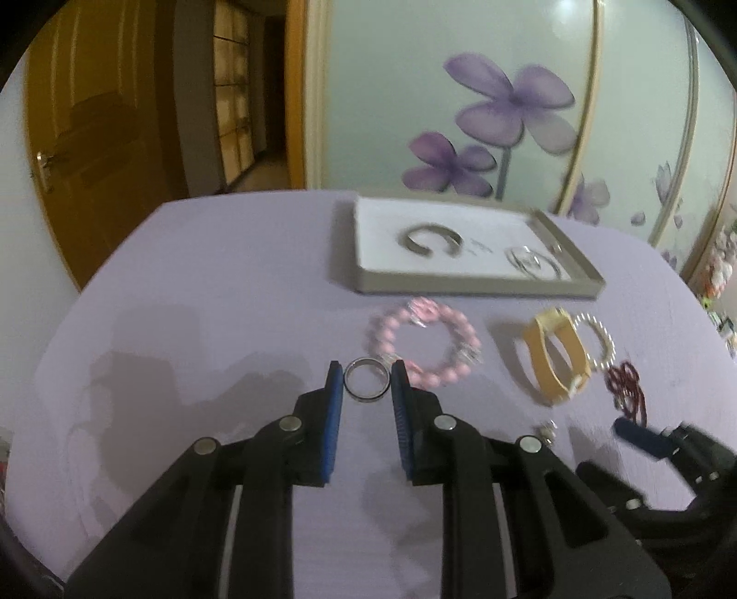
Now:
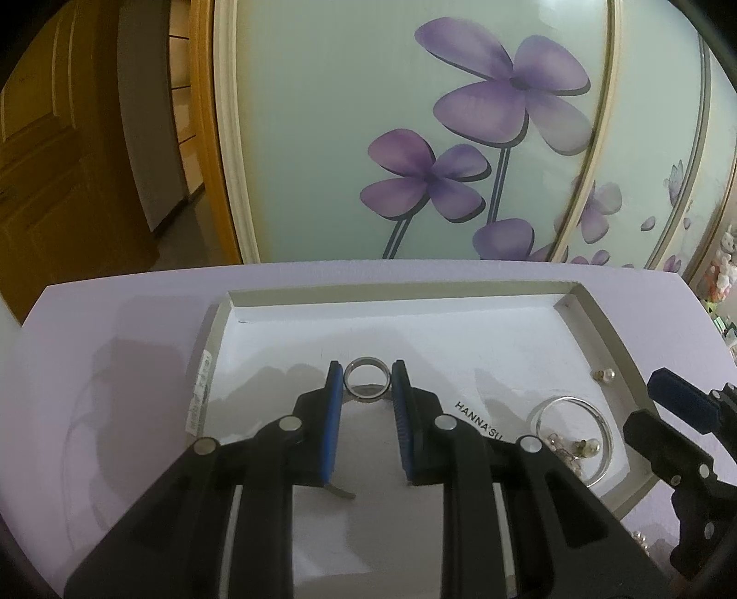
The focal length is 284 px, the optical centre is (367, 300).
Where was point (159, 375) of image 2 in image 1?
[313, 223]
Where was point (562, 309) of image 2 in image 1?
[529, 224]
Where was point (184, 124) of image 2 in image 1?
[225, 119]
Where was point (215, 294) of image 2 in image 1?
[338, 199]
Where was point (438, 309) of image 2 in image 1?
[458, 211]
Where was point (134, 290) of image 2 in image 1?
[273, 197]
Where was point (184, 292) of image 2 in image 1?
[316, 198]
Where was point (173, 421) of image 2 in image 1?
[328, 237]
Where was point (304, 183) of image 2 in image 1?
[362, 165]
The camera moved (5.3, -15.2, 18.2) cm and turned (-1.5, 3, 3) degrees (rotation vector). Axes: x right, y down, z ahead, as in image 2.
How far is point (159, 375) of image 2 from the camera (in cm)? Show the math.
Match in image 1: (313, 223)
Lens distortion: too large to triangulate
Estimated depth ≈ 15.1 cm
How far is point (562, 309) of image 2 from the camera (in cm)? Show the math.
Match in image 1: (529, 224)
Lens distortion: too large to triangulate
Estimated depth ≈ 21.5 cm
